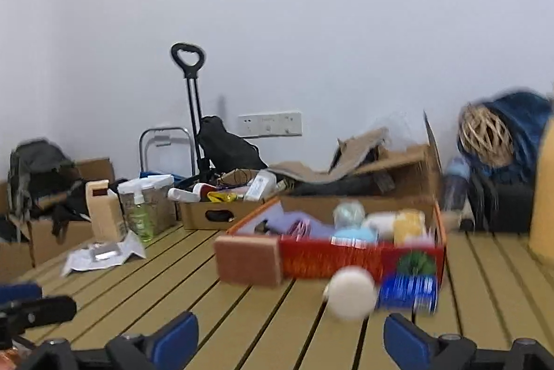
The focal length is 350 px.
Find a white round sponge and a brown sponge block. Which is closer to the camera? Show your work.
White round sponge: at (352, 290), depth ≈ 41.1 cm
Brown sponge block: at (245, 260), depth ≈ 50.6 cm
Depths: 41.1 < 50.6
Answer: white round sponge
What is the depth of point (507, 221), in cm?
65.6
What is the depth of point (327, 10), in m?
1.08
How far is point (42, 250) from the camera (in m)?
0.98
